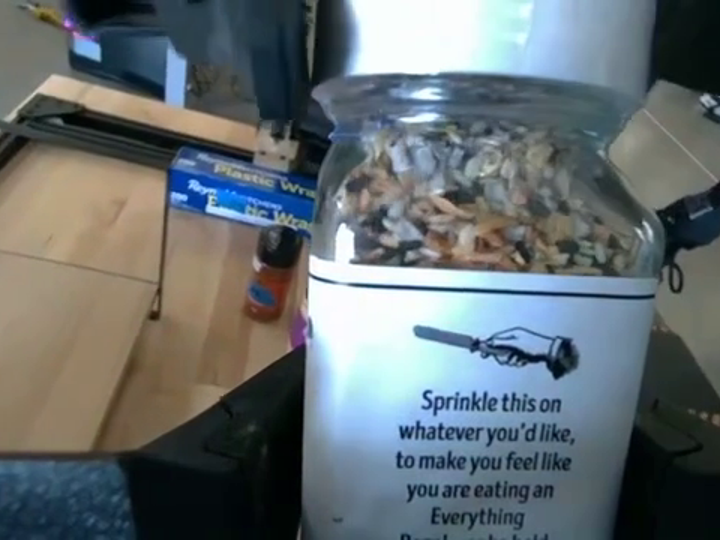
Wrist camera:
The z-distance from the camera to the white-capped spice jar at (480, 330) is 5 cm.
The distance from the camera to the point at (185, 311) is 52 cm.
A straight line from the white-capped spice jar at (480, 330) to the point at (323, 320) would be 2 cm long.
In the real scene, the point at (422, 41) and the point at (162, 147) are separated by 72 cm, point to point.
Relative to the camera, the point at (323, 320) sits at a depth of 6 cm.
